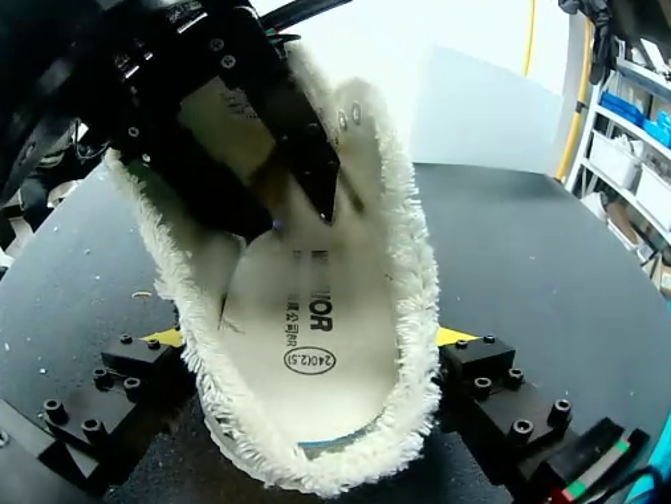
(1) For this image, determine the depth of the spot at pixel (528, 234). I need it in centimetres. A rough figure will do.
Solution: About 22 centimetres.
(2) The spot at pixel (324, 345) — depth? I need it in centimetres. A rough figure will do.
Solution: About 10 centimetres.
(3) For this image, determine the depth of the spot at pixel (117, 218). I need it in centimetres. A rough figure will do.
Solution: About 17 centimetres.
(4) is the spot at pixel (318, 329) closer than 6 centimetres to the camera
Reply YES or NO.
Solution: NO.
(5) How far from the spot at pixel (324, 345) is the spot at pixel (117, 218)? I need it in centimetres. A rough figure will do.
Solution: About 19 centimetres.
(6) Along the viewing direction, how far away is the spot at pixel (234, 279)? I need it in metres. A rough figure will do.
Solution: About 0.11 metres.
